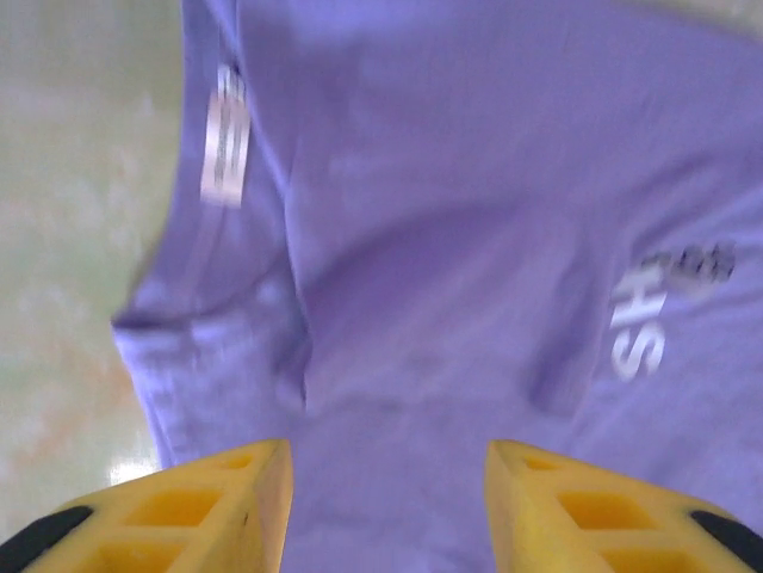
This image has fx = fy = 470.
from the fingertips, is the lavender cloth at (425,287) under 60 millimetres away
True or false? false
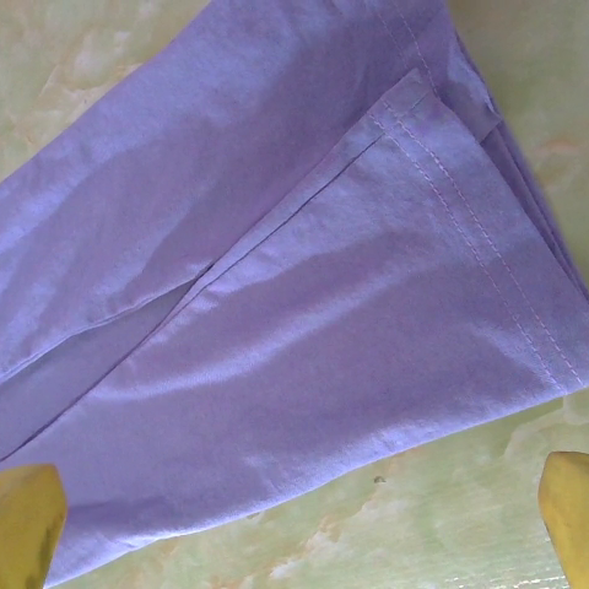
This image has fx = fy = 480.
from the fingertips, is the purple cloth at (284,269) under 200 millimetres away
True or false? true
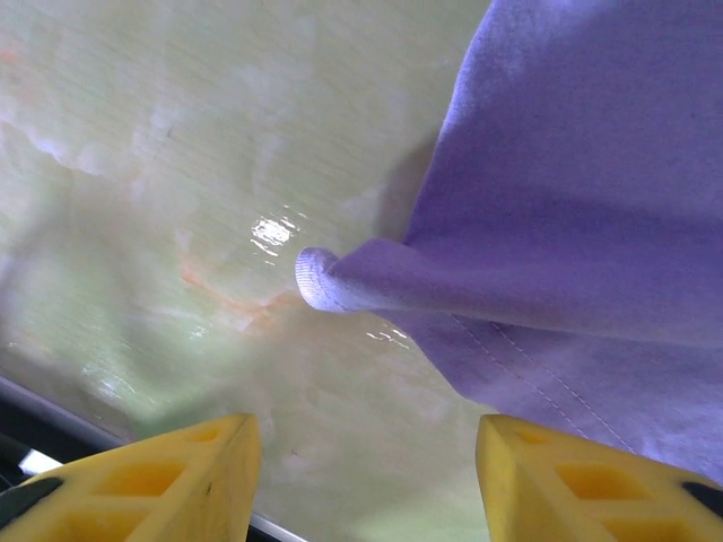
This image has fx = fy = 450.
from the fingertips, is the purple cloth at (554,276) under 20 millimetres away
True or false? false
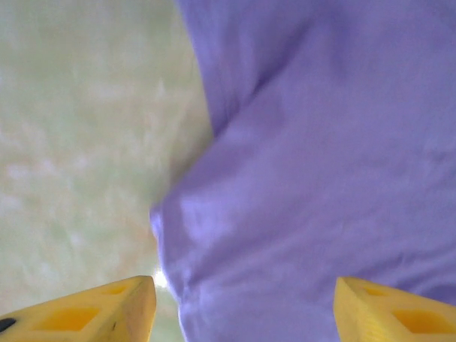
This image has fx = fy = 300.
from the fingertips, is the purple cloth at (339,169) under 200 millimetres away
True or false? true
